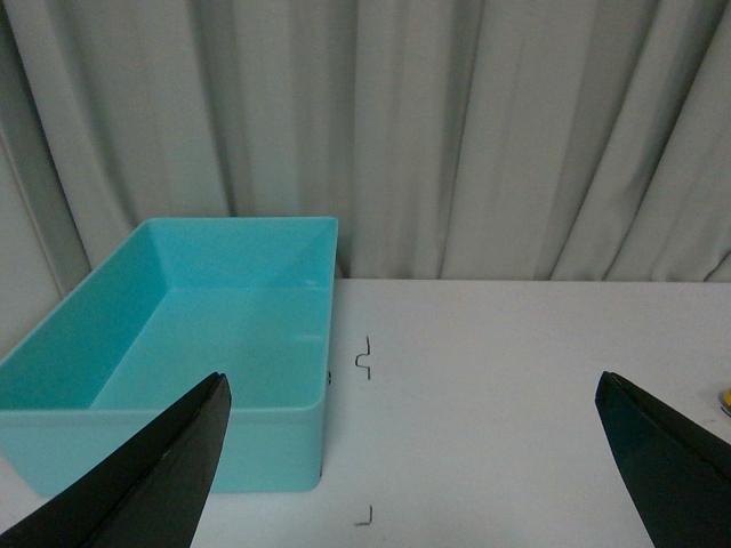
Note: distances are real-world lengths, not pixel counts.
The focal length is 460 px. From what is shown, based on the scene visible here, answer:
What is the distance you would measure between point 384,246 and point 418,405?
0.201 meters

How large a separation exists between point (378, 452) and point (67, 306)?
0.312 meters

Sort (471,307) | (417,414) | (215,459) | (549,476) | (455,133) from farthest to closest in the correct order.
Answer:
(471,307) → (455,133) → (417,414) → (549,476) → (215,459)

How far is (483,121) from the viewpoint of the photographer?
478 millimetres

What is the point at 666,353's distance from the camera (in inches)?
20.67

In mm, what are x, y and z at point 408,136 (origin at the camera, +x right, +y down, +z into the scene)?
(46, -154, 486)

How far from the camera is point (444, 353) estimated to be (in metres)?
0.511

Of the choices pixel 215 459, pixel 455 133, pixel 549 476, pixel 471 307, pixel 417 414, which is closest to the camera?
pixel 215 459

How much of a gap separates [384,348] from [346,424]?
0.120m

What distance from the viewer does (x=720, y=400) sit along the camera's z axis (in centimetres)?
45.0

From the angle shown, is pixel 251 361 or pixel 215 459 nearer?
pixel 215 459

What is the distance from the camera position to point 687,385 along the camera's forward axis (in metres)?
0.471

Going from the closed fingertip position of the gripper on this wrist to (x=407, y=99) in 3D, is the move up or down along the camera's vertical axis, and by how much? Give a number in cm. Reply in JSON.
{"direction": "up", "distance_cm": 20.5}

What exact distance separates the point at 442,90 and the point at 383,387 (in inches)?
11.95

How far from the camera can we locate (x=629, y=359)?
0.513m

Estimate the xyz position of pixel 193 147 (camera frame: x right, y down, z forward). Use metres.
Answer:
(-0.183, -0.141, 0.483)

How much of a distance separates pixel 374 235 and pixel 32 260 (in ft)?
1.342

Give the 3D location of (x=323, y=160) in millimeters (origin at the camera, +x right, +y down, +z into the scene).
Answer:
(-47, -137, 518)

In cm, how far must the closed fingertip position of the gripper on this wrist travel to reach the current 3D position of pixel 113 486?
5.9

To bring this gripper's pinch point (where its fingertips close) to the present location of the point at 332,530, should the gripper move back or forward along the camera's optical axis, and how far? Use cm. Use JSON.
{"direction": "forward", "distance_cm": 23.3}

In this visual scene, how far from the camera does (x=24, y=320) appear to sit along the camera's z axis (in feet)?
1.765

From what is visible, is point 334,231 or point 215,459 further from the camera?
point 334,231

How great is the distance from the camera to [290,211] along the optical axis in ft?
1.794

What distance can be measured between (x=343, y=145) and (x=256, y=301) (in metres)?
0.220

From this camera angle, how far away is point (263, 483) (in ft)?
1.148

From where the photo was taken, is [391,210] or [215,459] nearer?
[215,459]

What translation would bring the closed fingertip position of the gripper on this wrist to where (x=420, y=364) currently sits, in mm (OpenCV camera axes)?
(51, 69, 390)
